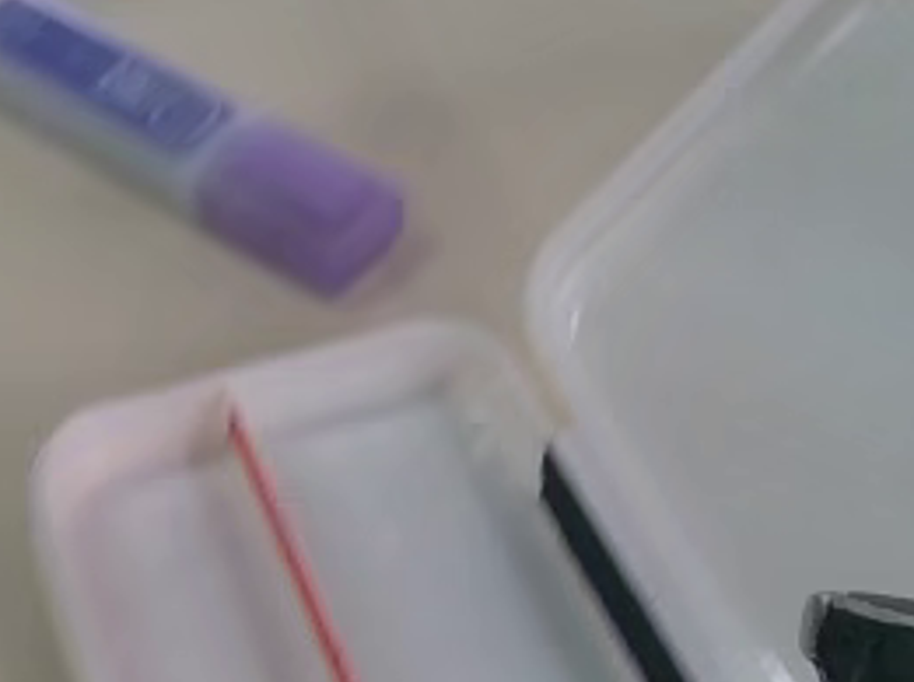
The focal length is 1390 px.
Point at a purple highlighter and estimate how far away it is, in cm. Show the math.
Location: (302, 208)
Endpoints: (140, 187), (197, 83)
Size in the image = √((197 - 140)² + (187 - 83)²) = 119 px
Actual size ≈ 2.5 cm
Distance from the camera = focal length · actual size / size in the image = 1390 · 2.5 / 119 = 29.2 cm
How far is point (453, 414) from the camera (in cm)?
25.4
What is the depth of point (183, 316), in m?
0.27
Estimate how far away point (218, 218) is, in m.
0.27
